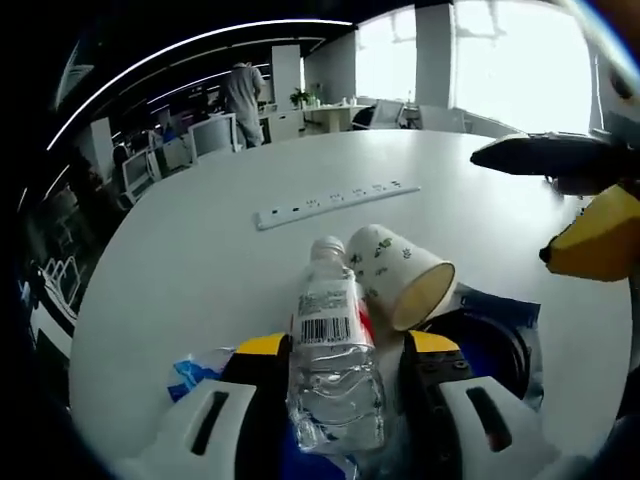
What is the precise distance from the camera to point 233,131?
151.3 centimetres

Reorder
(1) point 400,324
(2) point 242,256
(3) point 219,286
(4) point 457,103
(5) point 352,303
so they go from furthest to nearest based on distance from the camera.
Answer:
(4) point 457,103, (2) point 242,256, (3) point 219,286, (1) point 400,324, (5) point 352,303

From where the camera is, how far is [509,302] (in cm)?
14.7

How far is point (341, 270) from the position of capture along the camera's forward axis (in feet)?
0.507

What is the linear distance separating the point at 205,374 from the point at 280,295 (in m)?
0.108

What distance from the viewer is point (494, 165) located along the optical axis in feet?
0.336

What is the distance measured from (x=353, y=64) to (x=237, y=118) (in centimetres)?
297.8

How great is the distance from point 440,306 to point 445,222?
0.154 m

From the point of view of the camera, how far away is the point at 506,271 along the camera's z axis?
206 millimetres

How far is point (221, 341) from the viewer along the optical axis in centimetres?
15.6

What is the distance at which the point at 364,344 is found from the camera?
109 millimetres

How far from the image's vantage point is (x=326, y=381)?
95 millimetres

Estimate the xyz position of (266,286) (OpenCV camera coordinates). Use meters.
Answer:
(-0.076, 0.041, 0.206)

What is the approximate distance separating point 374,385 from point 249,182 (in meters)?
0.448

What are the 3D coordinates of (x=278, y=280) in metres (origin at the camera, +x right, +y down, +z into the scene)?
(-0.065, 0.036, 0.213)

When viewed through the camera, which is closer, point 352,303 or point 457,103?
point 352,303

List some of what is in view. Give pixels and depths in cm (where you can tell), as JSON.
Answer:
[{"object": "white round table", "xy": [190, 260], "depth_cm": 23.8}, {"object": "clear plastic bottle", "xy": [334, 372]}, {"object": "white power strip", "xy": [335, 198], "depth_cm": 34.2}, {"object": "blue packet", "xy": [502, 305], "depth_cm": 15.0}, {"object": "blue wrapper", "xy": [190, 371], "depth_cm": 9.4}, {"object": "paper cup", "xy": [400, 277], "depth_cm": 13.3}]

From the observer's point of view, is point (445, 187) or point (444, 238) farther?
point (445, 187)
